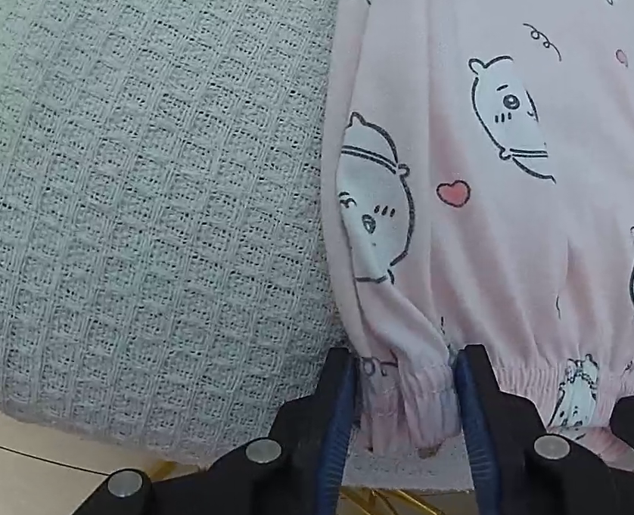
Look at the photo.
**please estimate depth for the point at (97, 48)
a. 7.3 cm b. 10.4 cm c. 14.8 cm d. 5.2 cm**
b. 10.4 cm

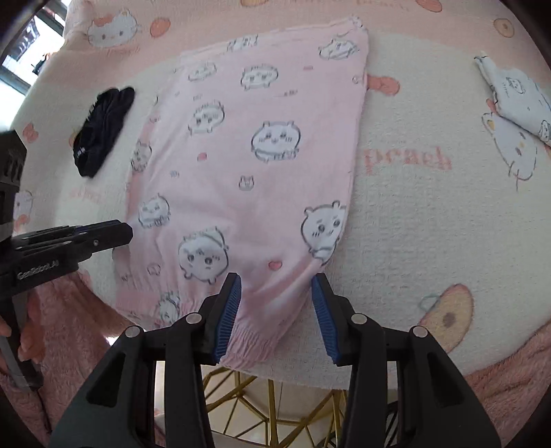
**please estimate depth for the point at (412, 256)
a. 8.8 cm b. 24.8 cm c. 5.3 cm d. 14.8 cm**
d. 14.8 cm

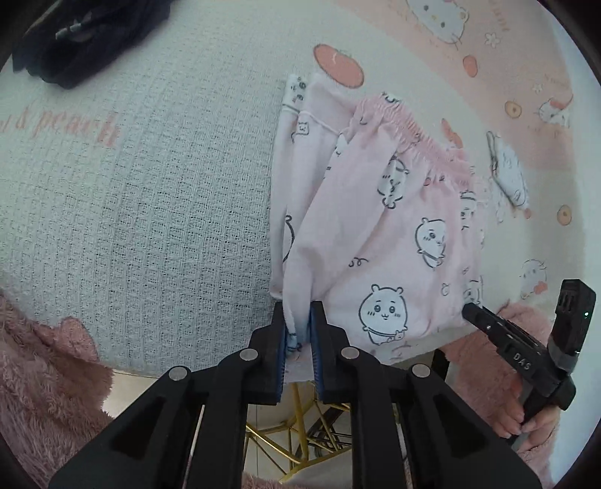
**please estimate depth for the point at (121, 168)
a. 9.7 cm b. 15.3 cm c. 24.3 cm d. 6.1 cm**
a. 9.7 cm

